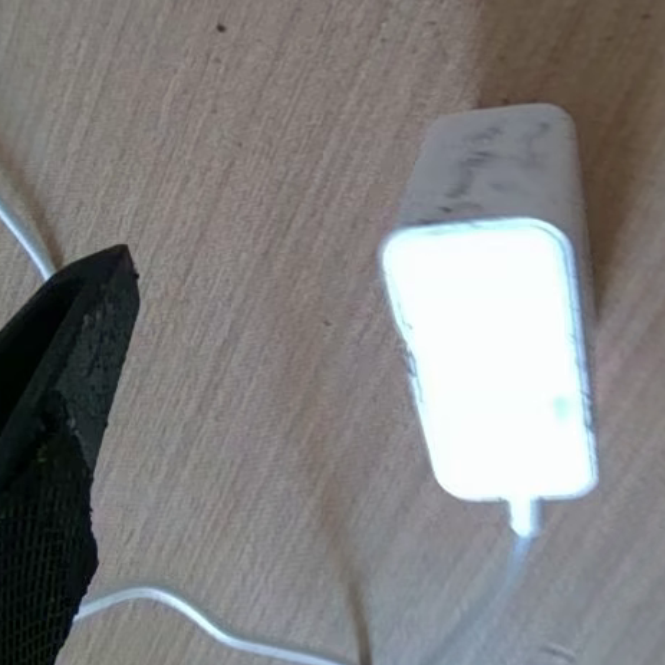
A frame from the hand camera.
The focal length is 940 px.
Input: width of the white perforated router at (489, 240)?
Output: I'd put it at 1.1 inches.
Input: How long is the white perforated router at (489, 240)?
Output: around 2.9 inches
